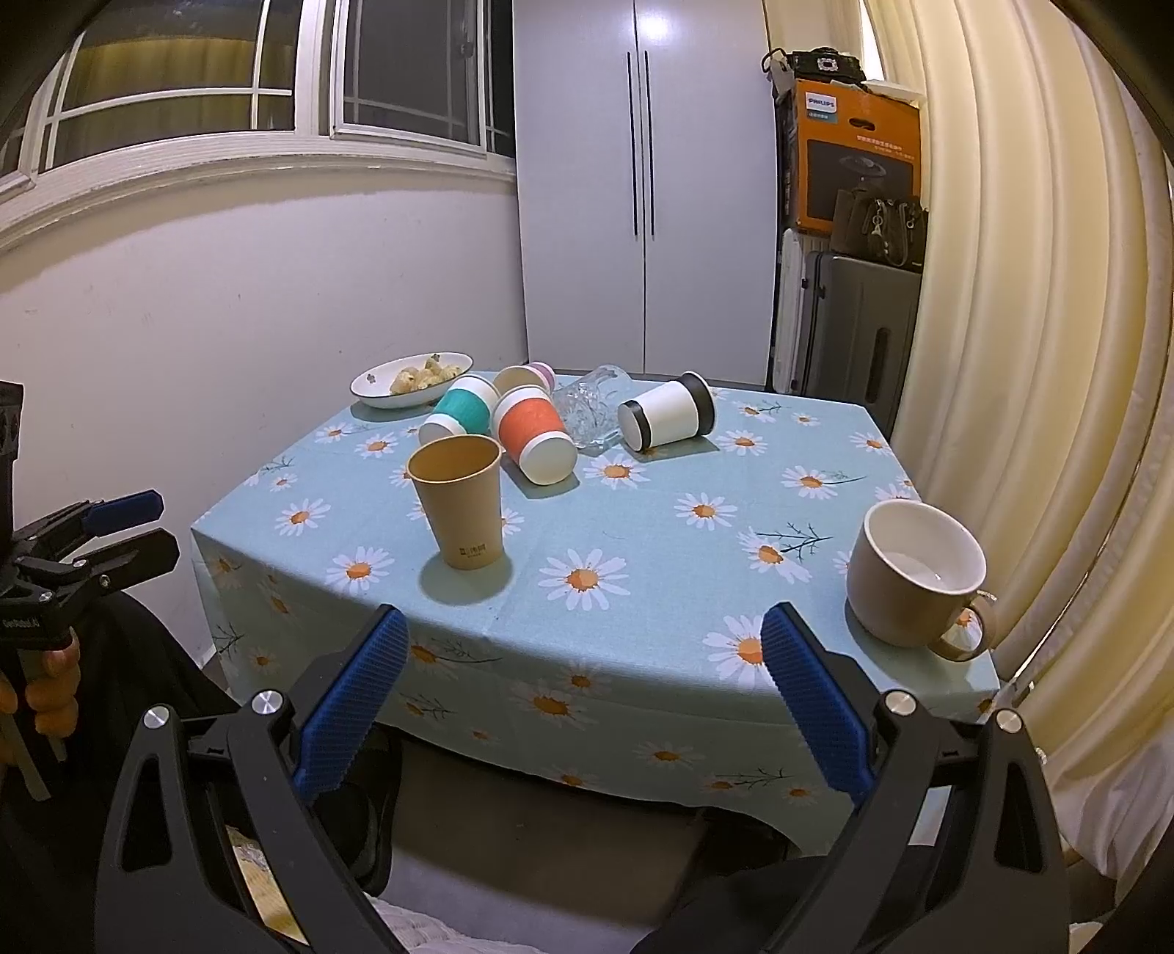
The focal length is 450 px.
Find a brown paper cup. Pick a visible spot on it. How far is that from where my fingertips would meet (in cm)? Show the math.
Where the fingertips would meet: pixel (585, 612), depth ≈ 12.9 cm
Brown paper cup: pixel (467, 494), depth ≈ 29.8 cm
Ahead = object depth − fingertip depth = 29.8 − 12.9 = 16.9 cm
Right of the fingertips ≈ -7.8 cm
Down from the fingertips ≈ -3.2 cm
Straight-line distance = √(ahead² + right² + down²) = √(16.9² + (-7.8)² + (-3.2)²) = 18.9 cm
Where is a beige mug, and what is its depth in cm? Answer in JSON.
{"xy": [899, 597], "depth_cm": 21.7}
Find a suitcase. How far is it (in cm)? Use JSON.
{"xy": [858, 319], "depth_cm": 100.4}
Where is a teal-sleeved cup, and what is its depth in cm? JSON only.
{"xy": [467, 409], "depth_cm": 47.9}
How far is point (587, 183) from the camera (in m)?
1.43
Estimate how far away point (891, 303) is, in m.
0.94
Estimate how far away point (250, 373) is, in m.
0.68
